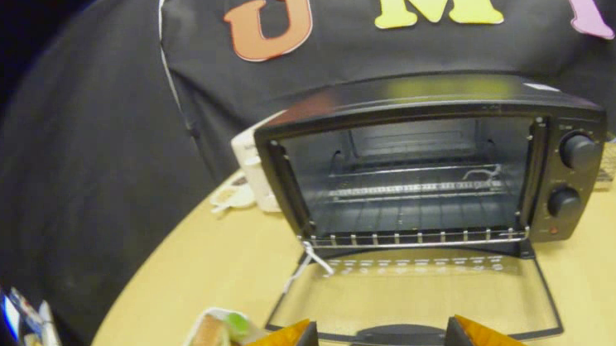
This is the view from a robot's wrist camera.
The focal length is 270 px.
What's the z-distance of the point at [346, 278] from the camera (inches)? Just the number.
11.2
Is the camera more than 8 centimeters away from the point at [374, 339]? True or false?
True
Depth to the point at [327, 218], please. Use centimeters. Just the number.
32.3
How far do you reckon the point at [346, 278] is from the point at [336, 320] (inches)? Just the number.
2.6
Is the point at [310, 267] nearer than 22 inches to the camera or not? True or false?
True
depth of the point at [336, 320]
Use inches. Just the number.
9.0
